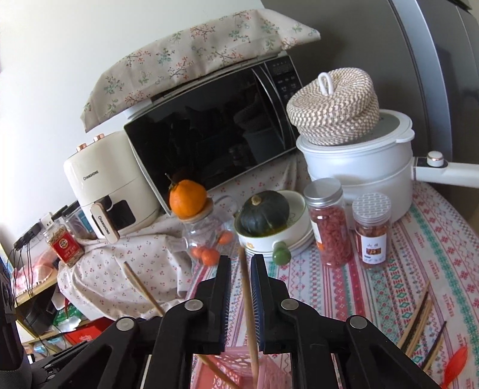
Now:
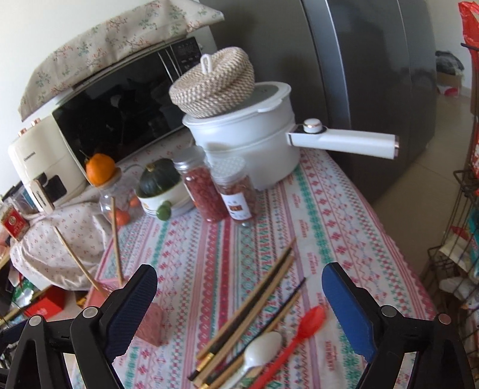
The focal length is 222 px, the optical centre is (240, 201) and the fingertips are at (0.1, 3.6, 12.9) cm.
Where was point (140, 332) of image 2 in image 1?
out of view
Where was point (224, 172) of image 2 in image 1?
[370, 210]
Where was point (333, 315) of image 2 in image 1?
[471, 353]
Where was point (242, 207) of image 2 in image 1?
[381, 250]
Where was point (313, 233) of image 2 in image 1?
[443, 273]
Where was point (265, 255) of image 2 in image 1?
[403, 301]
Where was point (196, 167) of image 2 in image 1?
[332, 204]
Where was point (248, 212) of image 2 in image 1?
[384, 255]
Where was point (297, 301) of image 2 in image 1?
[441, 346]
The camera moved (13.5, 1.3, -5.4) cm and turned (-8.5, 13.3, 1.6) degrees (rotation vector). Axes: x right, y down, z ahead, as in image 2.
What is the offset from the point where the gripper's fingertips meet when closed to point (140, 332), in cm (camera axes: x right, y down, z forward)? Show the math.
Match in image 1: out of view, so can't triangulate
Depth ≈ 24.0 cm
Right of the camera ≈ -13.7 cm
Down from the camera ≈ 18.0 cm
Offset = (right, down, depth) - fingertips = (-13.7, 18.0, 24.0) - (0.1, 3.6, 12.9) = (-13.8, 14.4, 11.1) cm
Between the fingers? no
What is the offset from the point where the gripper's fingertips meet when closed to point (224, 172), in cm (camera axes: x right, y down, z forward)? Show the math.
Match in image 1: (370, 210)
Lens distortion: too large to triangulate
Depth ≈ 34.6 cm
Right of the camera = (x - centre x) * depth / focal length = (224 - 240) * 34.6 / 222 = -2.5 cm
Down from the camera = (y - centre y) * depth / focal length = (172 - 201) * 34.6 / 222 = -4.5 cm
Offset = (right, down, depth) - fingertips = (-2.5, -4.5, 34.6) - (0.1, 3.6, 12.9) = (-2.6, -8.1, 21.7) cm
Between the fingers? no
